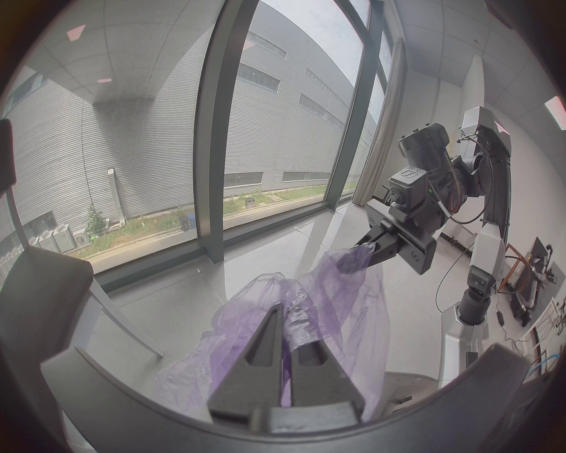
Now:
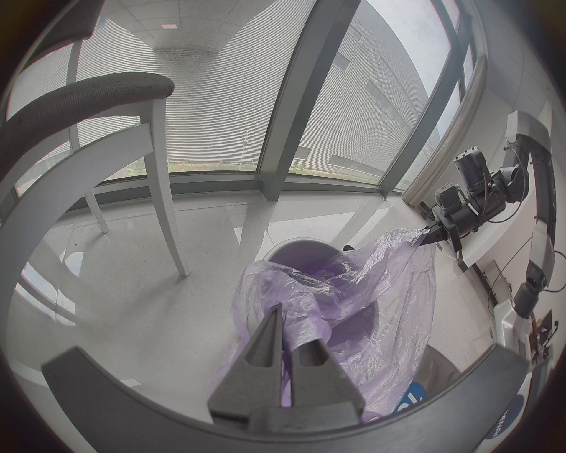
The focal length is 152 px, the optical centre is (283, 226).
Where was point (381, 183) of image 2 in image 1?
[327, 196]
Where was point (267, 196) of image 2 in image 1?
[213, 259]
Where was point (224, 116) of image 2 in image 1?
[151, 203]
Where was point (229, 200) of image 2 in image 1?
[180, 274]
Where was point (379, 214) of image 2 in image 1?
[331, 233]
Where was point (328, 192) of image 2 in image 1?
[273, 230]
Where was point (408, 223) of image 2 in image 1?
[361, 227]
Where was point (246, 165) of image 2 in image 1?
[187, 235]
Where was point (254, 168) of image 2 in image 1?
[195, 235]
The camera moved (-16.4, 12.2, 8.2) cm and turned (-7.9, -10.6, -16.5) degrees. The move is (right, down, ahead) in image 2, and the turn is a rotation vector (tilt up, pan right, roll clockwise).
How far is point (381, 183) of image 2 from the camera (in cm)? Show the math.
In image 1: (327, 196)
Lens distortion: too large to triangulate
Estimated depth ≈ 147.8 cm
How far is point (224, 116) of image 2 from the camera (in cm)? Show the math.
In image 1: (151, 203)
Lens distortion: too large to triangulate
Estimated depth ≈ 50.1 cm
